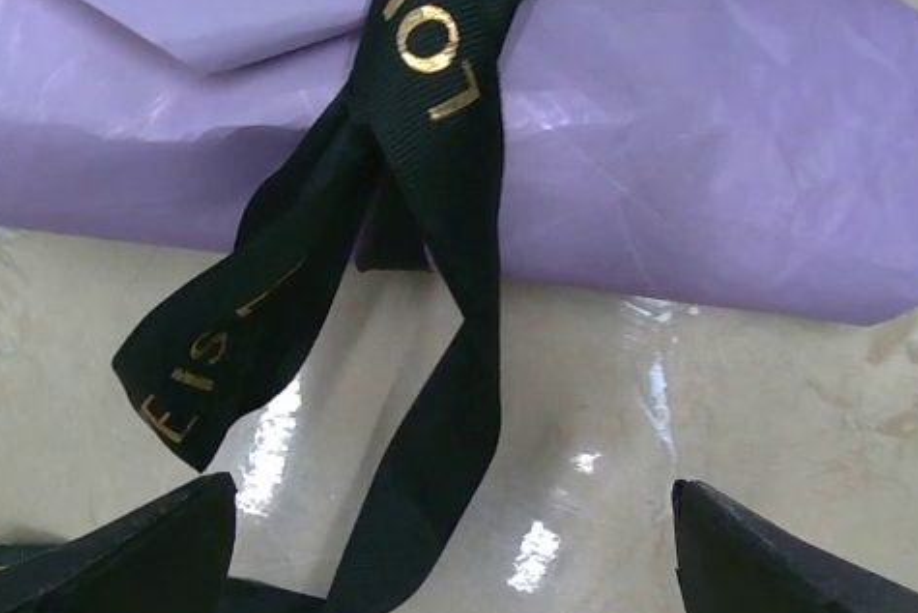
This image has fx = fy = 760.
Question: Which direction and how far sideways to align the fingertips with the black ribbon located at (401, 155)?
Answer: Left by 0.7 centimeters

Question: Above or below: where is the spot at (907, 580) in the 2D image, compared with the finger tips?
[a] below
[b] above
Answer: a

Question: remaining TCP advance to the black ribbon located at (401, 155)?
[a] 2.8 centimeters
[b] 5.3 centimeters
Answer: a

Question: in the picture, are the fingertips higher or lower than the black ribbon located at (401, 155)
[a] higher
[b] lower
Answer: b

